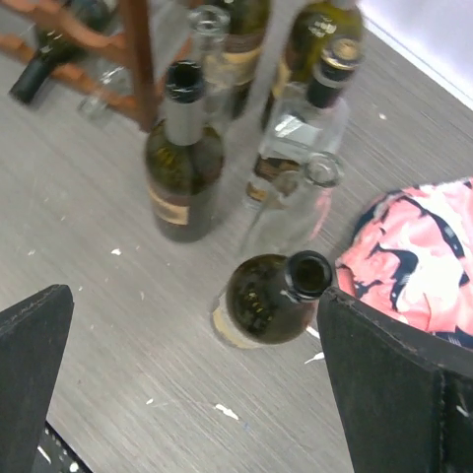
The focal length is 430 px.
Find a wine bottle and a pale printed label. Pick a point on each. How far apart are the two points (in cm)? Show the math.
Wine bottle: pixel (182, 150), depth ≈ 34.5 cm
Pale printed label: pixel (171, 212), depth ≈ 42.7 cm
Difference in the image plane ≈ 4.7 cm
Depth difference = 42.7 - 34.5 = 8.2 cm
Straight-line distance = √(difference in the image plane² + depth difference²) = √(4.7² + 8.2²) = 9.5 cm
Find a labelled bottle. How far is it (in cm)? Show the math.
Position in the image: (264, 309)
Edges: (267, 254), (276, 343)
Apparent size = √((276 - 267)² + (343 - 254)²) = 89 px
True size ≈ 7.0 cm
Distance = focal length · true size / apparent size = 430 · 7.0 / 89 = 33.8 cm
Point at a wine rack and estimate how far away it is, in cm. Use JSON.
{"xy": [125, 48], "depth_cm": 43.5}
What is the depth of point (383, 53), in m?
0.642
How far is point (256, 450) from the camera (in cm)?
48.6
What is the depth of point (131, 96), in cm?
55.6
